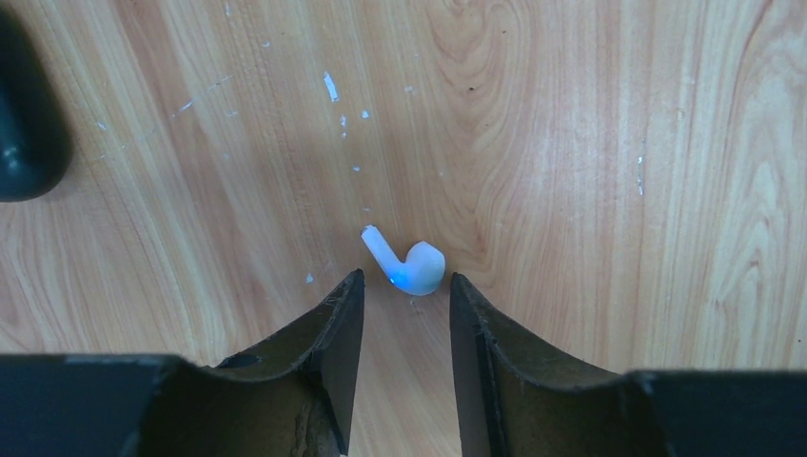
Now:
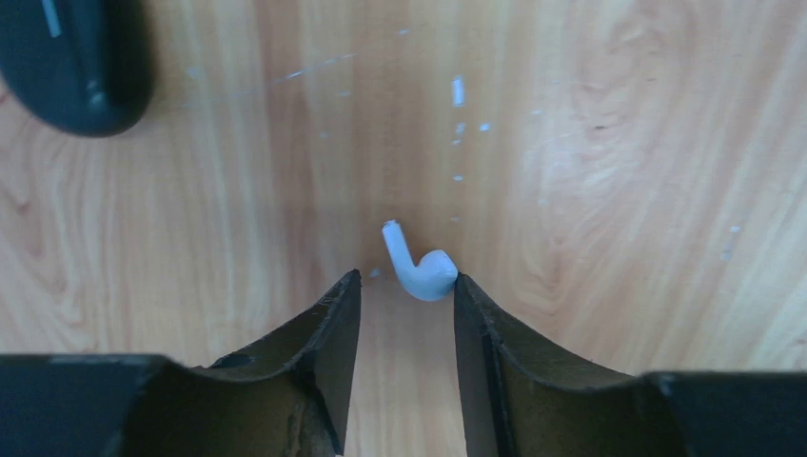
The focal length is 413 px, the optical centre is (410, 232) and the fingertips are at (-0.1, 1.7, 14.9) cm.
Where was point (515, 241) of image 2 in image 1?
[429, 219]
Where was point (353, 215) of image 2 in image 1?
[274, 226]
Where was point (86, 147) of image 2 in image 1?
[31, 214]
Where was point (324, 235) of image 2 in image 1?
[255, 251]
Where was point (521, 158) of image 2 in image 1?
[408, 135]
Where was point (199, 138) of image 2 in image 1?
[122, 183]
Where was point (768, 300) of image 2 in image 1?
[702, 227]
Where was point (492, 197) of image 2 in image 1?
[393, 180]
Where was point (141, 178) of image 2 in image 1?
[83, 232]
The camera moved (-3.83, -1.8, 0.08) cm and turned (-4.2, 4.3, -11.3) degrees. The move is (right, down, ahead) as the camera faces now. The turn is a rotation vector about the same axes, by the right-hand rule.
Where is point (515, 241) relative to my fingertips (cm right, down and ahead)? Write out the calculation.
Same point in image 1: (429, 219)
Lens distortion: small
Without the rotation = (429, 219) rotated by (4.2, -4.3, 11.3) degrees = (403, 190)
Parallax in x = 403 - 515 = -112 px
Pixels from centre = 403 - 410 = -7 px
Depth = (focal length · move right - pixels from centre · move ahead) / parallax = (413 · (-3.83) - (-7) · 0.08) / (-112) = (-1581.79 - (-0.56)) / (-112) = -1581.23 / (-112) = 14.1 cm
Right of the camera = (x - centre x) · depth / focal length = (515 - 410) · 14.1 / 413 = 3.6 cm
Down from the camera = (y - centre y) · depth / focal length = (241 - 232) · 14.1 / 413 = 0.3 cm
From the fingertips = (right, down, depth) - fingertips = (3.6, 0.3, 14.1) - (-0.1, 1.7, 14.9) = (3.7, -1.4, -0.8) cm
Between the fingers? maybe
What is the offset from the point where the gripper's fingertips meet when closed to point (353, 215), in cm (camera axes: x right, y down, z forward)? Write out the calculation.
Same point in image 1: (274, 226)
Lens distortion: small
Without the rotation = (274, 226) rotated by (4.2, -4.3, 11.3) degrees = (245, 165)
Parallax in x = 245 - 353 = -108 px
Pixels from centre = 245 - 410 = -165 px
Depth = (focal length · move right - pixels from centre · move ahead) / parallax = (413 · (-3.83) - (-165) · 0.08) / (-108) = (-1581.79 - (-13.2)) / (-108) = -1568.59 / (-108) = 14.5 cm
Right of the camera = (x - centre x) · depth / focal length = (353 - 410) · 14.5 / 413 = -2.0 cm
Down from the camera = (y - centre y) · depth / focal length = (215 - 232) · 14.5 / 413 = -0.6 cm
From the fingertips = (right, down, depth) - fingertips = (-2.0, -0.6, 14.5) - (-0.1, 1.7, 14.9) = (-1.9, -2.3, -0.4) cm
Between the fingers? no
